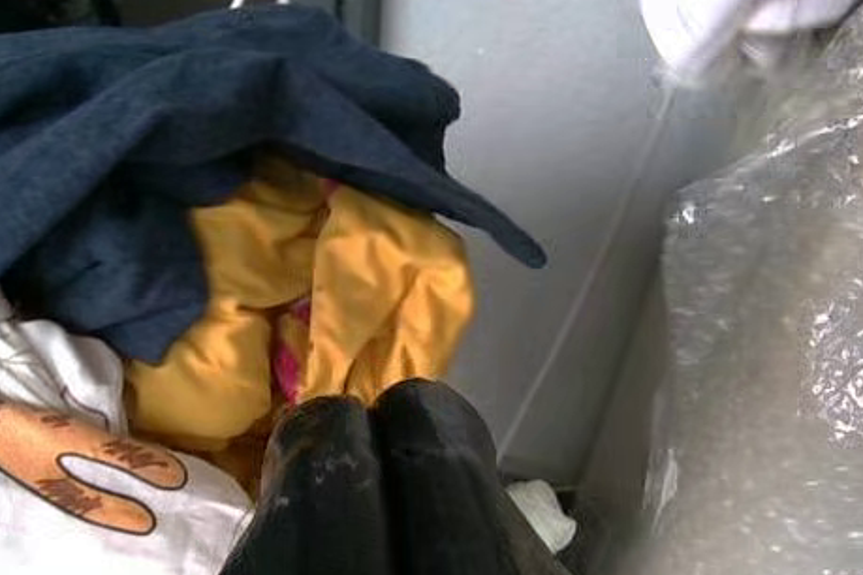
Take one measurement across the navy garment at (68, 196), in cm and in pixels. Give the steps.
Real size ≈ 10.6 cm
Endpoints: (17, 33), (117, 351)
Apparent size = √((117 − 17)² + (351 − 33)²) = 333 px
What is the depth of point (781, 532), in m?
0.271
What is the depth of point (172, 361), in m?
0.256
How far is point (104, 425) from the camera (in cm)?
24.1
